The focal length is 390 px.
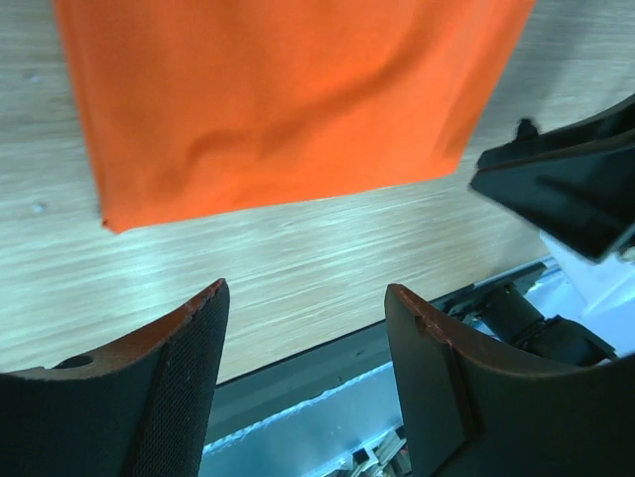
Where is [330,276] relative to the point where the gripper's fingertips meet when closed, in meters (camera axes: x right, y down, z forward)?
(0.013, 0.010, 0.158)

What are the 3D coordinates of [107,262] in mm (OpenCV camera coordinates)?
(-106, 11, 194)

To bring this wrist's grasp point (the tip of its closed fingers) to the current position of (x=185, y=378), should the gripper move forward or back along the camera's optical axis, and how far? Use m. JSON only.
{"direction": "back", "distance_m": 0.053}

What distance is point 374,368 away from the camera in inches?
19.42

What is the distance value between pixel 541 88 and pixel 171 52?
0.842ft

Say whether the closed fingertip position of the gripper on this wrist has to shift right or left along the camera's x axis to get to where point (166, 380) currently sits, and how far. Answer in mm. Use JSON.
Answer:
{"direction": "left", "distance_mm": 29}

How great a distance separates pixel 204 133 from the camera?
16.4 cm

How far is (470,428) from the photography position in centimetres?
7.2

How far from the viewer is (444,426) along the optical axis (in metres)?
0.085

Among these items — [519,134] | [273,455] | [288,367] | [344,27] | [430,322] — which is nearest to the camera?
[430,322]

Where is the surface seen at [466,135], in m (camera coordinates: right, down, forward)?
(0.095, -0.067, 0.249)

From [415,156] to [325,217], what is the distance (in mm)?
67

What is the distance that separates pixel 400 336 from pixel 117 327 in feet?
0.587

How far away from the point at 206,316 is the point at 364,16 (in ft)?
0.449

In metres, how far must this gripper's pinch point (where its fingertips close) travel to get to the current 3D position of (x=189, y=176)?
0.076

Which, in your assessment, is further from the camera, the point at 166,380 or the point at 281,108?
the point at 281,108

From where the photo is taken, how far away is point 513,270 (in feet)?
1.723

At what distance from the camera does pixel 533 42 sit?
0.240 m

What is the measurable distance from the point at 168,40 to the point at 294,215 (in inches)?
4.81

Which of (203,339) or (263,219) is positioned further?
(263,219)

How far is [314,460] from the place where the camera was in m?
0.675

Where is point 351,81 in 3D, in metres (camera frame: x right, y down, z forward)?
(0.016, -0.074, 0.181)

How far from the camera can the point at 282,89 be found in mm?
168

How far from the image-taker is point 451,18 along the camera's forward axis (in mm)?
179

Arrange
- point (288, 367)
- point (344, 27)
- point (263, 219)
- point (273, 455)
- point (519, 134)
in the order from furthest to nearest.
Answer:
point (273, 455)
point (288, 367)
point (519, 134)
point (263, 219)
point (344, 27)

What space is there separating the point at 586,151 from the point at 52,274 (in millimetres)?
269

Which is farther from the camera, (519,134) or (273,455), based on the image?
(273,455)
